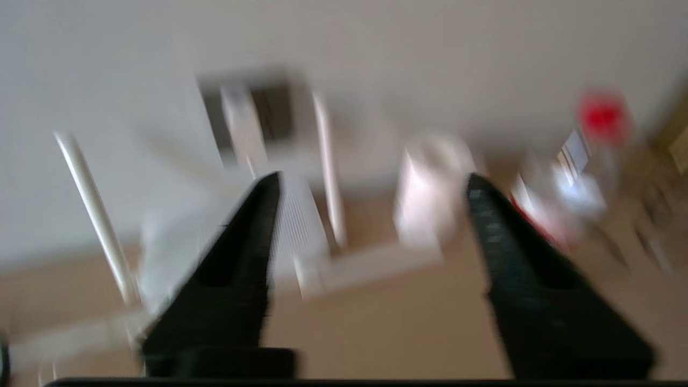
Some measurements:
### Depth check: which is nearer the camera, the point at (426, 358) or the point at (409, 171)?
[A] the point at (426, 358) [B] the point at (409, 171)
[A]

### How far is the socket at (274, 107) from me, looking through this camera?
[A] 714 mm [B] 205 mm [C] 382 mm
[C]

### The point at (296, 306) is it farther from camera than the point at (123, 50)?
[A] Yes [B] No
[A]

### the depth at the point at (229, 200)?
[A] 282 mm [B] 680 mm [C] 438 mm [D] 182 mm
[C]

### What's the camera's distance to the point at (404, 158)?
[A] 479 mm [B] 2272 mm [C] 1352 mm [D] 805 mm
[A]

